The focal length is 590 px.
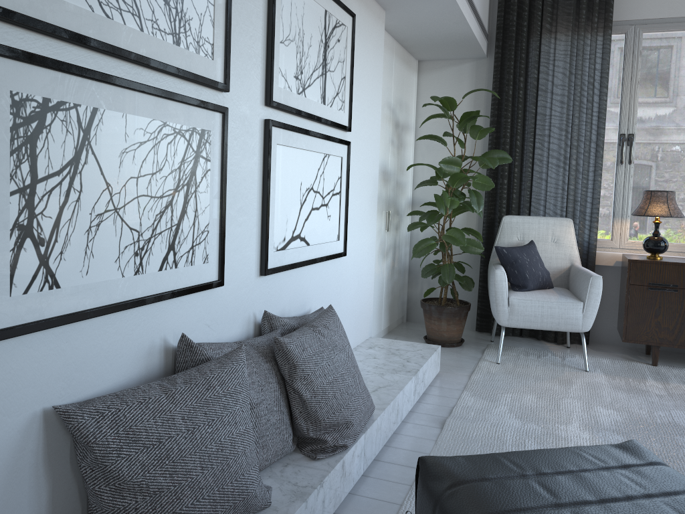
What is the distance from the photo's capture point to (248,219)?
6.24 ft

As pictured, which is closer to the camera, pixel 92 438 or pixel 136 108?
pixel 92 438

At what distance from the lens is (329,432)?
1.77 metres

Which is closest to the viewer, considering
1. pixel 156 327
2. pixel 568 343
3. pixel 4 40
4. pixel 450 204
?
pixel 4 40

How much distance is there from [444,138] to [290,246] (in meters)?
2.35

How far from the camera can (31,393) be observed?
115 centimetres

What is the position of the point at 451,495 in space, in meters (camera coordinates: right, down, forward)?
(0.21, 0.50, 1.13)

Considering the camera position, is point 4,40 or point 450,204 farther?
point 450,204

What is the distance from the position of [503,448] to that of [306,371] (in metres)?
0.92

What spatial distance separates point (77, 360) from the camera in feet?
4.13

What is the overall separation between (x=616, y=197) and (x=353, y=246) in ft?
6.53

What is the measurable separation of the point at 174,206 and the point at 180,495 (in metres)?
0.68

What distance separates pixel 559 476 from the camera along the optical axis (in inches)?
46.8

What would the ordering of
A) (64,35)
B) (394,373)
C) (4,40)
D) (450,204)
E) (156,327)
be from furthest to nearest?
(450,204) → (394,373) → (156,327) → (64,35) → (4,40)

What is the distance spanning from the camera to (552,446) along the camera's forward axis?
2.23 m

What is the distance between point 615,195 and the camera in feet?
12.6

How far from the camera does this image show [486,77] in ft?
13.4

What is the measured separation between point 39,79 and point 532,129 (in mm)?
3332

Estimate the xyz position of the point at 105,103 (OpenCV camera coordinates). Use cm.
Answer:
(-51, -28, 127)

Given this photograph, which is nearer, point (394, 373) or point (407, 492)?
point (407, 492)

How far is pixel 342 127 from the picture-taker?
2574 mm

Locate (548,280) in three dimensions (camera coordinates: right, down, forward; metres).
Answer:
(1.22, 0.28, 3.51)

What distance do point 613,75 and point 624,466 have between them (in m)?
3.21
